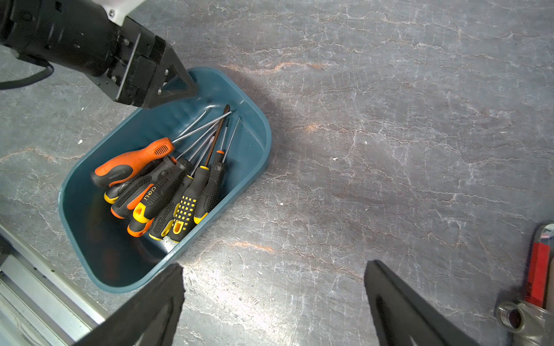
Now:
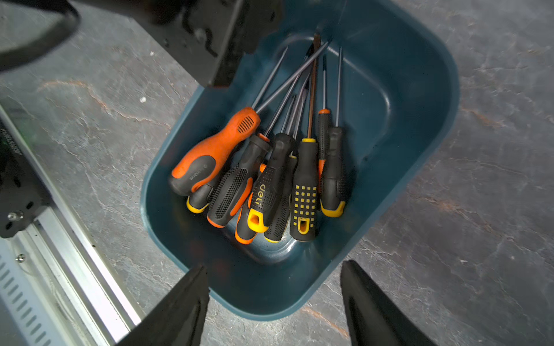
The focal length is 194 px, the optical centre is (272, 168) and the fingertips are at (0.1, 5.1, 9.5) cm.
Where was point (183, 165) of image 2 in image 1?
[106, 167]
